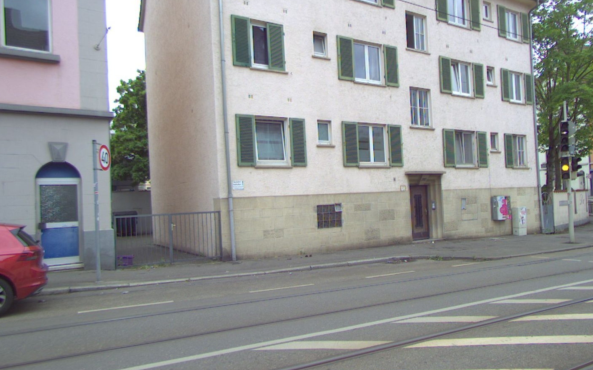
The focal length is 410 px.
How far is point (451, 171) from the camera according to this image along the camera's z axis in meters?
17.2

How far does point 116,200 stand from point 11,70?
54.5ft

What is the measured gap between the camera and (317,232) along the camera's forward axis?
45.1ft

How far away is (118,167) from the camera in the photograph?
24068 mm

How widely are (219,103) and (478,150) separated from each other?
11943 mm

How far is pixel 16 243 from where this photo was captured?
653cm

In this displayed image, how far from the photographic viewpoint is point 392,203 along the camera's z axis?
609 inches

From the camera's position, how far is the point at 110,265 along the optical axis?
10209 mm

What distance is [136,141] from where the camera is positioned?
2420cm

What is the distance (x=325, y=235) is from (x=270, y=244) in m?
2.06

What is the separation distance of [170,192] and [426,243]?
33.4 ft

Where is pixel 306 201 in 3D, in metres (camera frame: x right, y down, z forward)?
(0.31, 0.52, 13.59)

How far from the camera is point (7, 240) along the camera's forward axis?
21.2 ft

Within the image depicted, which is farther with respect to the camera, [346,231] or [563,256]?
[346,231]

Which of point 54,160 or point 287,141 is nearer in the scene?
point 54,160

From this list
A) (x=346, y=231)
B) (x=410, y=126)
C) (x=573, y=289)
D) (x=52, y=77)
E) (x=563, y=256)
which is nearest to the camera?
(x=573, y=289)

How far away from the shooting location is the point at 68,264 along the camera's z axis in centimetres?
1001

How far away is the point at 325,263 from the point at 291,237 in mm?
2271

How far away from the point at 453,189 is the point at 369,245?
5.54 meters

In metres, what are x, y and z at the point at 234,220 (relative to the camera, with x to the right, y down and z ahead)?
(-1.84, 1.03, 12.30)

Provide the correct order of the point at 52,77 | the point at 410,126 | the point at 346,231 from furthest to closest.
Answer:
the point at 410,126 → the point at 346,231 → the point at 52,77

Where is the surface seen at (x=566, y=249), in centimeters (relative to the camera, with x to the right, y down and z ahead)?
(824, 190, 1255)

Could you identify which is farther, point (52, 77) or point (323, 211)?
point (323, 211)
